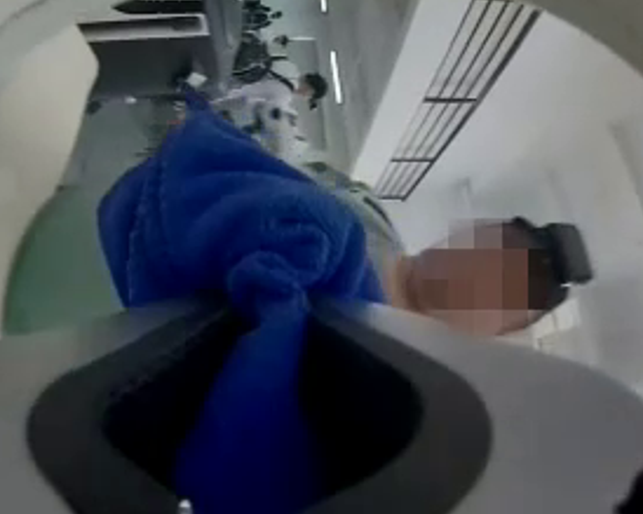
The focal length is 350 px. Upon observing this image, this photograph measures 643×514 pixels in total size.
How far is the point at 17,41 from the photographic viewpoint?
165mm

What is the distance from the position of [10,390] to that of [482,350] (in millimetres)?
95

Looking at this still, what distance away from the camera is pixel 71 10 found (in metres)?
0.18

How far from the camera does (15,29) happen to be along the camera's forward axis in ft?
0.52

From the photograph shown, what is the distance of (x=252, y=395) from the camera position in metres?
0.10

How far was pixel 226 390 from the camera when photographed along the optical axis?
0.10m

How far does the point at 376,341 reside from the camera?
0.294 ft

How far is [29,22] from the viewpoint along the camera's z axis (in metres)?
0.16

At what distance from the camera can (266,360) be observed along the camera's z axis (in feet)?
0.33

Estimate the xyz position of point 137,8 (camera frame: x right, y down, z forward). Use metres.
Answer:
(-0.412, -0.530, 0.582)

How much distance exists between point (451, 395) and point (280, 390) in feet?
0.16

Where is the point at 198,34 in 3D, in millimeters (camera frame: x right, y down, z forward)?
(-292, -517, 691)

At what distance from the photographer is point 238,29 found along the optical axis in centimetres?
78.3

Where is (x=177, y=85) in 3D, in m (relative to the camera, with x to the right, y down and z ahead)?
(-0.400, -0.455, 0.843)

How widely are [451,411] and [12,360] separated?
0.276 feet
